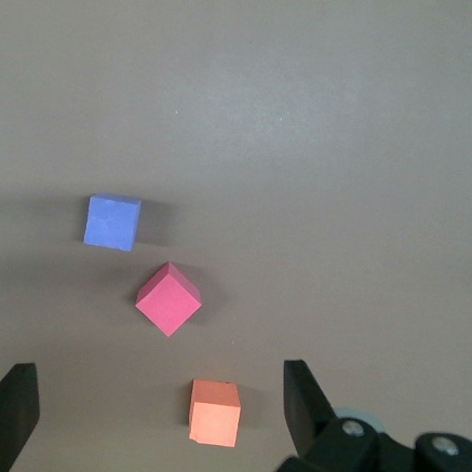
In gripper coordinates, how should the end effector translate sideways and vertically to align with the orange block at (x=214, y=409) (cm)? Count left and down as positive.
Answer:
(-4.7, 24.0)
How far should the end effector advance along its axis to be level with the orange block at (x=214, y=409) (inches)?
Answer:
14.1
